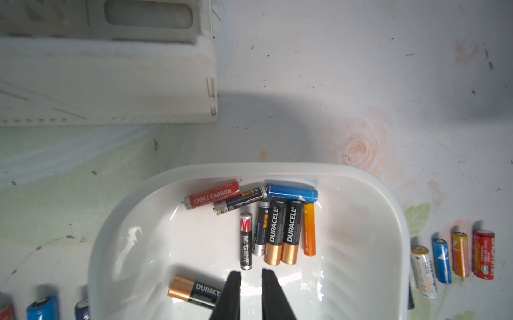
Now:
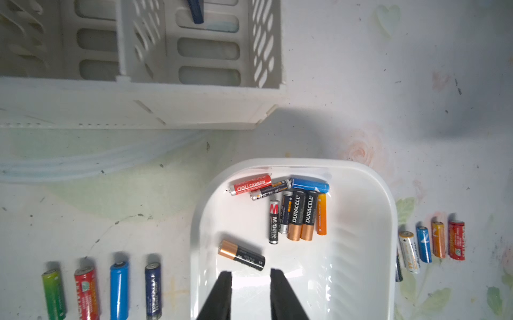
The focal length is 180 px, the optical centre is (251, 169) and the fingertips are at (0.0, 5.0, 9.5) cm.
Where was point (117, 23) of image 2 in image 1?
out of view
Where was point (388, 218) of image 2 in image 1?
[396, 237]
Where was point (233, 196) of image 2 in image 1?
[190, 210]
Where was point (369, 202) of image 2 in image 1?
[371, 216]
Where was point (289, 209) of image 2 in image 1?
[265, 225]
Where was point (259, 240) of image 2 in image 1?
[228, 265]
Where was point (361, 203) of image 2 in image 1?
[359, 218]
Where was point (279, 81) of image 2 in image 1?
[197, 31]
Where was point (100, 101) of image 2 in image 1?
out of view
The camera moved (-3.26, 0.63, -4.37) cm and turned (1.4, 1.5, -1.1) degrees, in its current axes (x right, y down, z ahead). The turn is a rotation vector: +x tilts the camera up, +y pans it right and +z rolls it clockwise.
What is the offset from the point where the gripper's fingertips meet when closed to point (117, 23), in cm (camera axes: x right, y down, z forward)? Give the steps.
Same point in image 1: out of view, so can't triangulate
Estimated depth ≈ 8.2 cm
Right of the camera ≈ -6.1 cm
Down from the camera ≈ -6.3 cm
Offset = (right, down, depth) - fingertips = (-6.1, -6.3, 8.2) - (0.0, 5.0, 9.5) = (-6.1, -11.3, -1.3) cm
Is that point where the fingertips would close? no
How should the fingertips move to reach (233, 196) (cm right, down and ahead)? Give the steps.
Same point in image 1: (190, 210)
Lens distortion: small
Without the rotation = (190, 210) rotated by (-1.4, -1.5, 1.1) degrees = (183, 214)
Disparity in x = 183 - 233 = -50 px
Pixels from centre = 183 - 251 = -68 px
Depth = (focal length * move right - pixels from centre * move ahead) / disparity = (180 * (-3.26) - (-68) * (-4.37)) / (-50) = (-586.8 - 297.16) / (-50) = -883.96 / (-50) = 17.7 cm
Right of the camera ≈ -1.7 cm
Down from the camera ≈ 2.5 cm
Offset = (right, down, depth) - fingertips = (-1.7, 2.5, 17.7) - (0.0, 5.0, 9.5) = (-1.7, -2.5, 8.2) cm
Is that point where the fingertips would close? no
